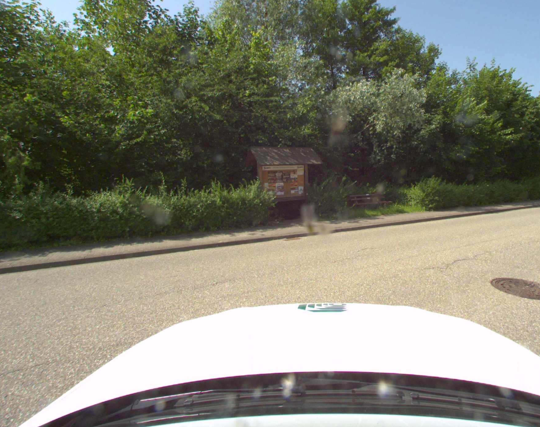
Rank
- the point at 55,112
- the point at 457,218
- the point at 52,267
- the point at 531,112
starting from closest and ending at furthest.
1. the point at 52,267
2. the point at 55,112
3. the point at 457,218
4. the point at 531,112

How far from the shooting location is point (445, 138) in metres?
14.9

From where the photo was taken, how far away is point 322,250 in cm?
644

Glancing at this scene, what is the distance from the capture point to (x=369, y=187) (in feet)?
54.2

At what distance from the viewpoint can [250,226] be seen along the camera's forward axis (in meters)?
9.52

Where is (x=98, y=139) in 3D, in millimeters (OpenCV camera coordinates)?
(-4967, -2198, 9663)

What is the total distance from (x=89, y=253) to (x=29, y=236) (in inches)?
65.8

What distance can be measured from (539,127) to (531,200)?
5.14 m

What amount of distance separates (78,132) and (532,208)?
19.3 meters

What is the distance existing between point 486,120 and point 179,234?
1655cm

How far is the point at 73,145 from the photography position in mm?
9237

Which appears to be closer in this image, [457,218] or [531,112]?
[457,218]

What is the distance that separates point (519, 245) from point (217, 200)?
778 centimetres

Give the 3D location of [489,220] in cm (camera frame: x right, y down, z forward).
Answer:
(818, 28, 1000)

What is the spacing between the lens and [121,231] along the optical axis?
320 inches

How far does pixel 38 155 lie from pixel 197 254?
5430 mm

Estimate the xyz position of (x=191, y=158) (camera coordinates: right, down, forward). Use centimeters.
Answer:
(-265, -190, 1088)

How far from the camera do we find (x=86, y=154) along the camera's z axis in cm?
940

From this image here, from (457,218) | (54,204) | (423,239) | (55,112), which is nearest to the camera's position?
(423,239)

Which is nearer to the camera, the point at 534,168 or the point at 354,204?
the point at 354,204

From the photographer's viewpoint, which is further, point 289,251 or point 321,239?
point 321,239

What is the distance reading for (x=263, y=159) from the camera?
10250 mm

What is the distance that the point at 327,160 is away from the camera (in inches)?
553
